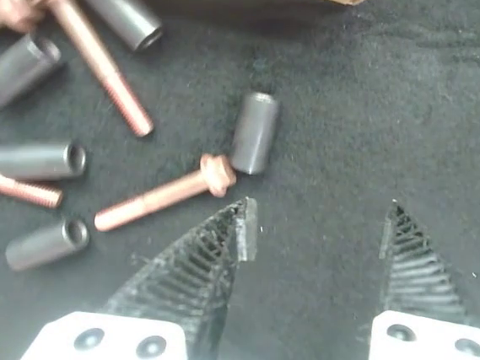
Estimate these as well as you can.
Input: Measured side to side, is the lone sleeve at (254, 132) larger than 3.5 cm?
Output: no
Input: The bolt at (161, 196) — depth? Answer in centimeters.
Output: 18.5 cm
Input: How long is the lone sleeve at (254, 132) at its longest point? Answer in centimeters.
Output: 3.9 cm
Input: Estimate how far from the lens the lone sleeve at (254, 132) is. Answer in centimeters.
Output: 17.6 cm
